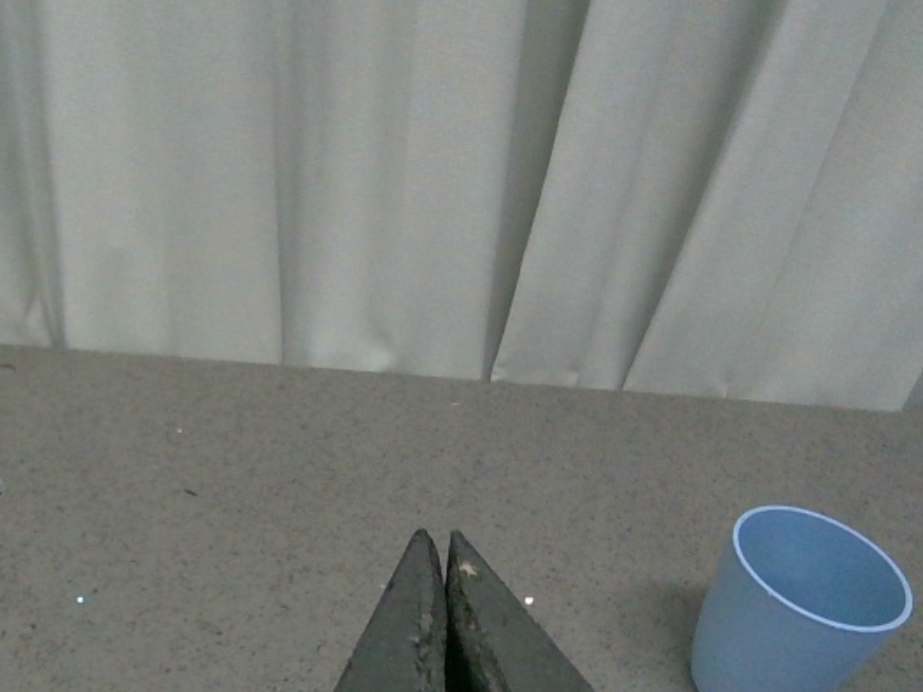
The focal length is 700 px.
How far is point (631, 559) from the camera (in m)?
0.478
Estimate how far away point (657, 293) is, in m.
0.613
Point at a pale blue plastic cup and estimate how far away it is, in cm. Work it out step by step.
Location: (831, 579)
Endpoints: (700, 691), (859, 533)
Apparent size = sqrt((859 - 700)^2 + (691 - 533)^2) = 224 px
True size: about 11.9 cm
Depth = focal length * true size / apparent size = 700 * 11.9 / 224 = 37.2 cm
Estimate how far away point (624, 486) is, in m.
0.542
